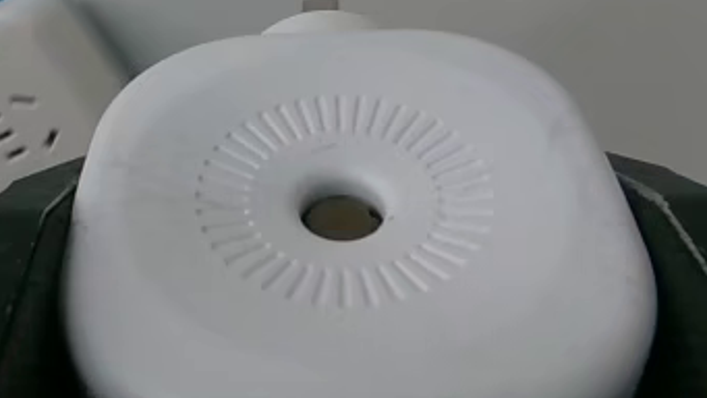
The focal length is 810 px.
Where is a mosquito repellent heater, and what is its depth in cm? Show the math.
Location: (359, 289)
Edges: (67, 300), (654, 300)
Apparent size = 654 - 67 = 587 px
Real size ≈ 5.2 cm
Depth = focal length * real size / apparent size = 810 * 5.2 / 587 = 7.2 cm
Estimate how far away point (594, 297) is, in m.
0.069
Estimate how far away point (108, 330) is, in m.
0.070
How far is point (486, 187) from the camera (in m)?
0.081
